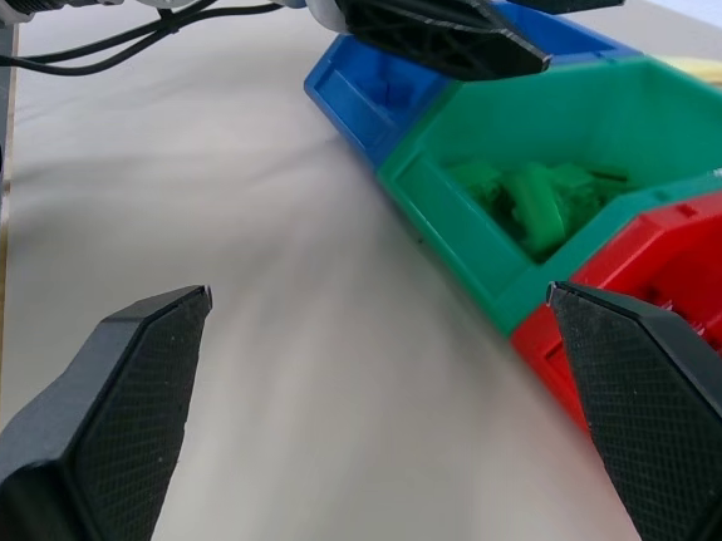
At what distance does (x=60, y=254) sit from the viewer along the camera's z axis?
9.74 inches

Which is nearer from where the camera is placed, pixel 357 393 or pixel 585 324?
pixel 585 324

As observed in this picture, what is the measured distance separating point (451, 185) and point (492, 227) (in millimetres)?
32

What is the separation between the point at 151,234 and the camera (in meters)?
0.26

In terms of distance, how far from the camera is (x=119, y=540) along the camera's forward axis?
0.06 meters

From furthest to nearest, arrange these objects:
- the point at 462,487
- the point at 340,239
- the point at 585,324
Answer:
the point at 340,239
the point at 462,487
the point at 585,324

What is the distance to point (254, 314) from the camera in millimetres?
226

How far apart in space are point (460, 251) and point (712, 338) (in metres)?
0.10

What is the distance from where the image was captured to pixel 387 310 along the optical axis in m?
0.23

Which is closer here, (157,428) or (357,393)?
(157,428)

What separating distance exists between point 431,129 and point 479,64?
70 millimetres

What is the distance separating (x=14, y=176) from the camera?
0.29m

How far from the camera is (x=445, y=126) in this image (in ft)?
0.81

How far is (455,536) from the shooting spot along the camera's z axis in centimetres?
16.1

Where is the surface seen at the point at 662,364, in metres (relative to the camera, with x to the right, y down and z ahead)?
(0.041, 0.013, 0.068)

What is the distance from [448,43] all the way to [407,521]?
16.5cm

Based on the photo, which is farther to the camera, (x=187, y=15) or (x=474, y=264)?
(x=187, y=15)

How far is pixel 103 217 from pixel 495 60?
0.715 feet

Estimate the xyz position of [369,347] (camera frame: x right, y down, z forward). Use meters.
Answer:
(0.004, 0.033, 0.215)

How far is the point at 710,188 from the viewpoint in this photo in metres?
0.19

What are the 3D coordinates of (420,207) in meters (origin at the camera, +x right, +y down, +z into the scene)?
(0.029, -0.031, 0.241)

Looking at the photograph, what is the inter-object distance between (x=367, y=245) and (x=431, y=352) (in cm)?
7.4

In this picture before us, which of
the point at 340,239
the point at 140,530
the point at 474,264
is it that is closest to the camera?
the point at 140,530
